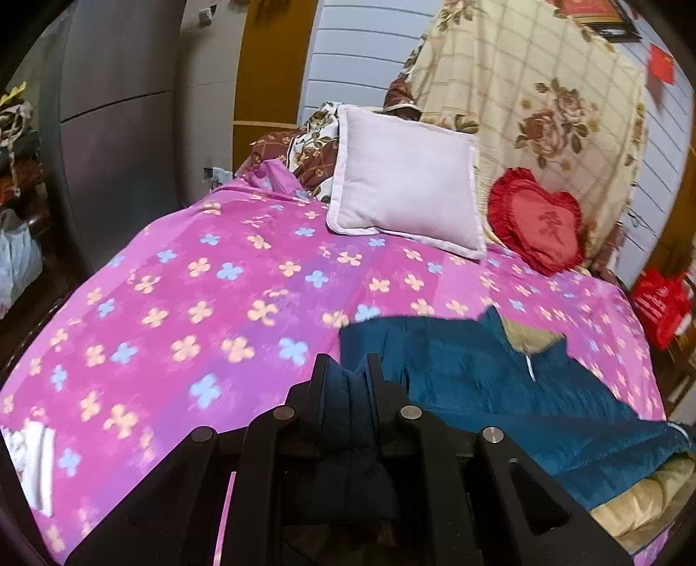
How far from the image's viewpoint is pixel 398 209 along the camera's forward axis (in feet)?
1.915

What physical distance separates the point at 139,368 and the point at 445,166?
759 millimetres

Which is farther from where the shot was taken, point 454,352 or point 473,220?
point 473,220

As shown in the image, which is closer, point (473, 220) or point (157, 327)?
point (157, 327)

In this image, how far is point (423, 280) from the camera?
1.633 feet

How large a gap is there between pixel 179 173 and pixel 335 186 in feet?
4.081

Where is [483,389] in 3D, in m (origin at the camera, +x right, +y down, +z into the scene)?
(0.160, 0.116, 0.276)

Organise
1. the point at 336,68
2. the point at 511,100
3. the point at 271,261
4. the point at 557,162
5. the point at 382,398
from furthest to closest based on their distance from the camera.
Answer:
the point at 336,68 → the point at 557,162 → the point at 511,100 → the point at 271,261 → the point at 382,398

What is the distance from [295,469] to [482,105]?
937mm

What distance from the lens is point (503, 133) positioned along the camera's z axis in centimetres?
65.2

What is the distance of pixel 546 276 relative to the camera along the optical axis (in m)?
0.703

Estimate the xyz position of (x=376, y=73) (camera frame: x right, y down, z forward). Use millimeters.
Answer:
(102, -811, 747)

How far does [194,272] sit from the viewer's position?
0.396 meters

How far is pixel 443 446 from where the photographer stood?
0.062m

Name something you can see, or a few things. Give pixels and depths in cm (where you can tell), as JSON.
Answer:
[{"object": "pink flowered sheet", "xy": [196, 305], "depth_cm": 35.4}, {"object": "white panelled wall", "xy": [357, 57]}, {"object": "grey cabinet", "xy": [118, 131]}, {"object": "pillow", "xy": [405, 179], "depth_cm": 58.6}, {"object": "teal quilted jacket", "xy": [500, 383], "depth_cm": 28.5}]

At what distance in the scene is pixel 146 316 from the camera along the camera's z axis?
31.8 centimetres

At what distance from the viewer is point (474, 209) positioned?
64.3 cm

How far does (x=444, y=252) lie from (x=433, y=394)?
0.412 metres
